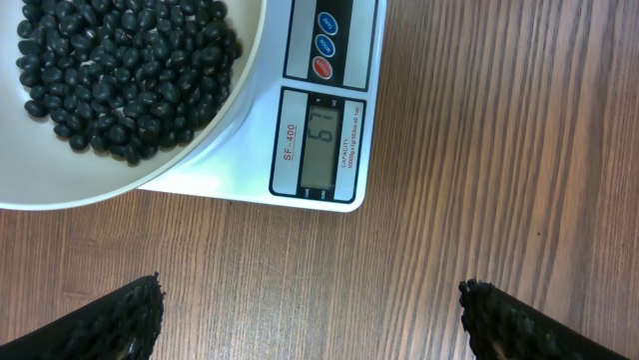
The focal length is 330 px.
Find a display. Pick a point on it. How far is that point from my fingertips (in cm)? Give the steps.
Where the fingertips would meet: pixel (317, 295), depth ≈ 9.5 cm
Display: pixel (318, 168), depth ≈ 20.5 cm
Forward = object depth − fingertip depth = 20.5 − 9.5 = 11.0 cm
Right of the fingertips ≈ -0.1 cm
Down from the fingertips ≈ -4.2 cm
Straight-line distance = √(forward² + right² + down²) = √(11.0² + (-0.1)² + (-4.2)²) = 11.8 cm
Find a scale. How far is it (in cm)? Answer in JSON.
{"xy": [285, 154], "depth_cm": 20.1}
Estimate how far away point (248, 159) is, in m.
0.198
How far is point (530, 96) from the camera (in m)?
0.230
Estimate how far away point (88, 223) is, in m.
0.215
